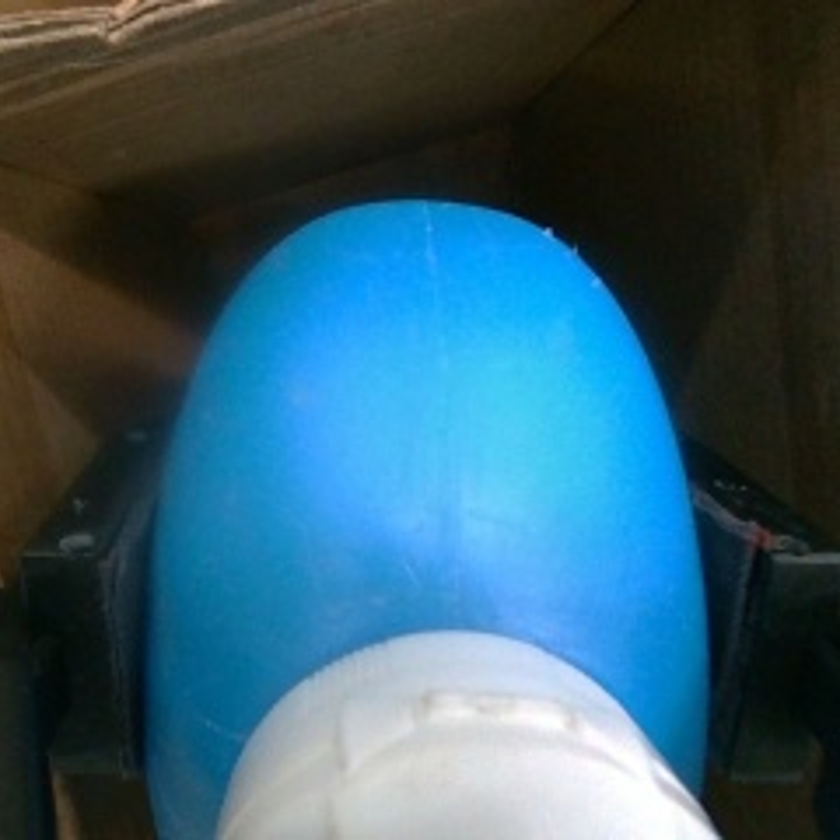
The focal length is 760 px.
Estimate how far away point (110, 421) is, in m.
0.12
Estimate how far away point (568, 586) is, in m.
0.07
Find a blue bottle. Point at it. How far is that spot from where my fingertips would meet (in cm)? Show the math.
Where the fingertips would meet: at (386, 471), depth: about 11.4 cm
Blue bottle: at (421, 481), depth: about 7.0 cm
Ahead = object depth - fingertip depth = 7.0 - 11.4 = -4.4 cm
Right of the fingertips: about 0.0 cm
Down from the fingertips: about -0.2 cm
Distance = sqrt(ahead^2 + right^2 + down^2) = sqrt((-4.4)^2 + 0.0^2 + (-0.2)^2) = 4.4 cm
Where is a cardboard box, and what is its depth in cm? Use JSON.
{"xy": [47, 162], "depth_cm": 10.4}
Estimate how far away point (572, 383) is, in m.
0.07
